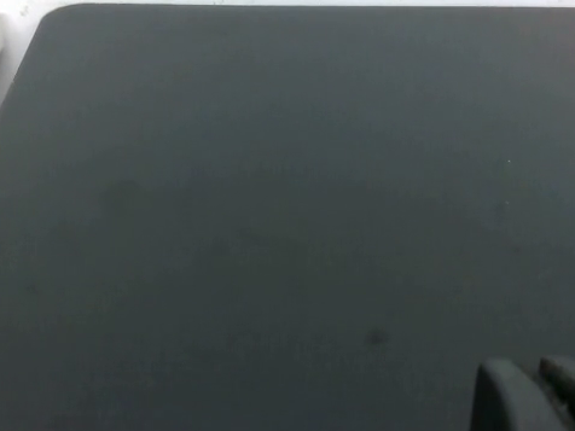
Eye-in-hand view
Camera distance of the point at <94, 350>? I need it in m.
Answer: 0.299m
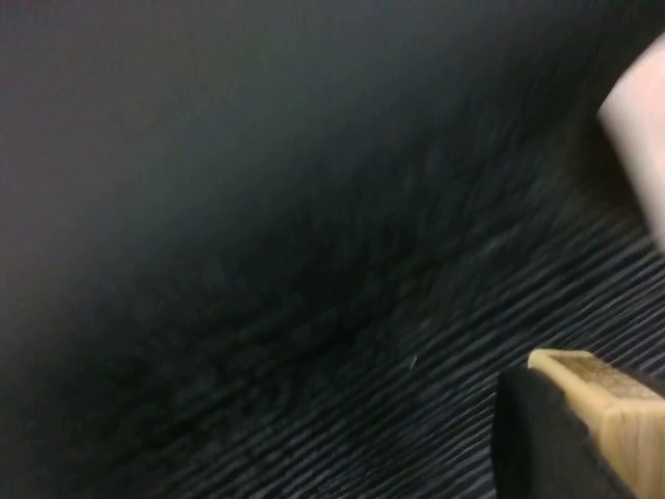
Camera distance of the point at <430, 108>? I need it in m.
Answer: 0.250m
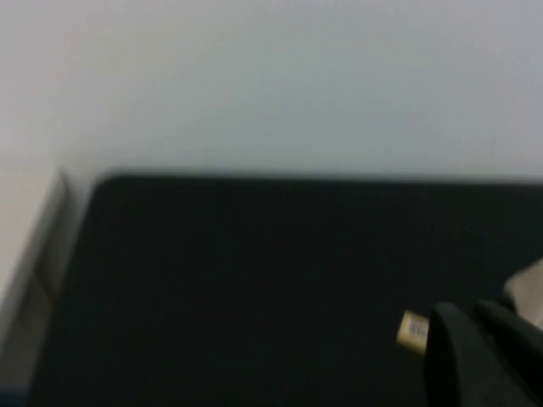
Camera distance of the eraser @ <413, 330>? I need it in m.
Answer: 0.470m
